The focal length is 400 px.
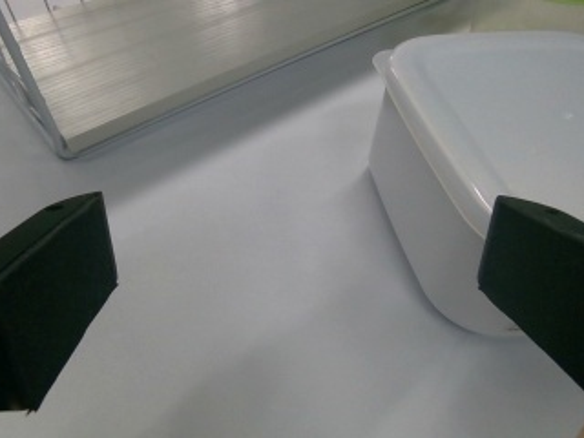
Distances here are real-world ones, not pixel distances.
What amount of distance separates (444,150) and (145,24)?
24.3 centimetres

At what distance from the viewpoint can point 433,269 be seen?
16.3 cm

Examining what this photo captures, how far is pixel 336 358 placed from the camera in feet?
0.496

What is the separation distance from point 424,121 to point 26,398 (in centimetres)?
14.1

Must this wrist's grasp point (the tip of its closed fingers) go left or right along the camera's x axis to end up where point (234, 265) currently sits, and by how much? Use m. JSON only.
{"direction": "left", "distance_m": 0.029}

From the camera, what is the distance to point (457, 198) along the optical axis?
13.2cm

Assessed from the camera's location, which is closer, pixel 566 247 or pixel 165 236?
pixel 566 247

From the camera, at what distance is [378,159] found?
0.200 metres

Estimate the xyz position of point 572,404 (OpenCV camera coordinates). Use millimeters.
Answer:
(101, 67, 148)

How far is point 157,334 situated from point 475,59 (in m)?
0.175

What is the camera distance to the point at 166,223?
0.186 metres

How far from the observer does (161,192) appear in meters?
0.198

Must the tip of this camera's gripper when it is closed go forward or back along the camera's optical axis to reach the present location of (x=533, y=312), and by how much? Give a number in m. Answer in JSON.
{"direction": "back", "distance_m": 0.029}

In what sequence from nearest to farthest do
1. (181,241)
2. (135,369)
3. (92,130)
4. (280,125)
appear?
(135,369), (181,241), (92,130), (280,125)

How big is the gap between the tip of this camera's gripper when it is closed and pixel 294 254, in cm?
6.9

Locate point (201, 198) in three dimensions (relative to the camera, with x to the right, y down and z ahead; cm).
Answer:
(-4.6, -1.1, 19.8)

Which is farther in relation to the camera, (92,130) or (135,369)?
(92,130)

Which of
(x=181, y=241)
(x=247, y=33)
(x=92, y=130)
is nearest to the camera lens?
(x=181, y=241)

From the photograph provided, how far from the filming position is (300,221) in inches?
7.58

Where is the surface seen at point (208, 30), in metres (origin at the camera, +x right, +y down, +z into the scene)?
(-0.059, -0.135, 0.278)

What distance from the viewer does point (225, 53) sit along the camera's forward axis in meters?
0.259

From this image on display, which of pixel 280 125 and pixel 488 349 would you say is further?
pixel 280 125

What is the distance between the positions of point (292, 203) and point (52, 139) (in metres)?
0.135

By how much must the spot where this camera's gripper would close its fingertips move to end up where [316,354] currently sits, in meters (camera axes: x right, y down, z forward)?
(0.006, 0.050, 0.040)

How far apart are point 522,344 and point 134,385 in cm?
15.0

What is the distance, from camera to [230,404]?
0.138 metres

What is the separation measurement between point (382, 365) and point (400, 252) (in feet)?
0.180
